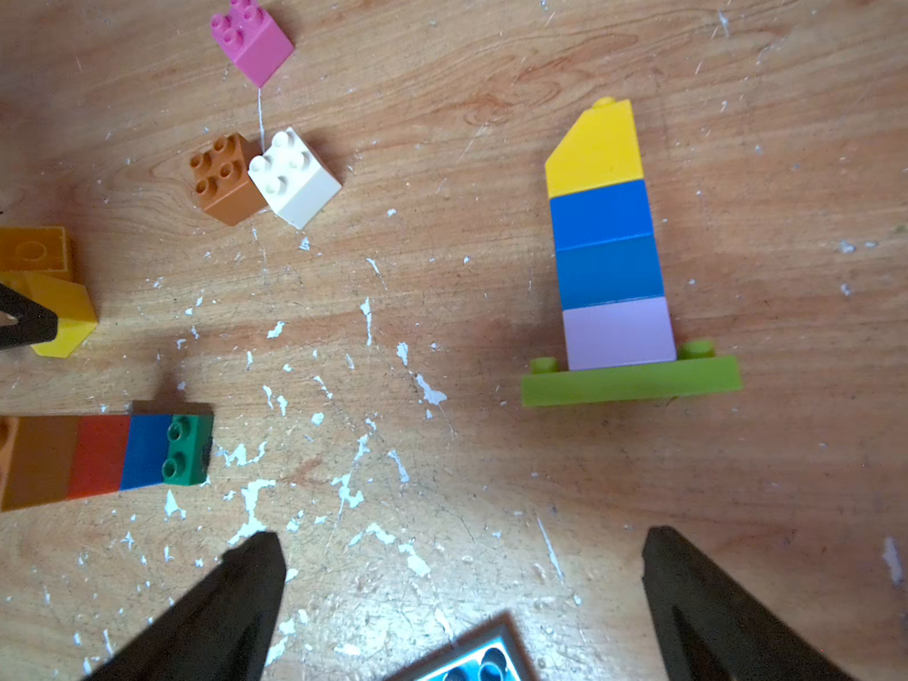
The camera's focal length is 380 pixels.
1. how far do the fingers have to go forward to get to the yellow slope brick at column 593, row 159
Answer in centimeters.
8.5 cm ahead.
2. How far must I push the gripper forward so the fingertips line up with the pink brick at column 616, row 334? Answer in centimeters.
Close to 4.8 cm.
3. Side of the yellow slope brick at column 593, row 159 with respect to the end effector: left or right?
Right, no doubt.
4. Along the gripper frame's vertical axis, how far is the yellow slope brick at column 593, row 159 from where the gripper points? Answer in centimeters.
Go 7.8 cm up.
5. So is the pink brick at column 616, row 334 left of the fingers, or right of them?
Right for the pink brick at column 616, row 334.
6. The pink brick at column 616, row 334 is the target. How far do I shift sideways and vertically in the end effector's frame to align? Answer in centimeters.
It's 4.9 cm right and 3.2 cm up in the gripper's frame.
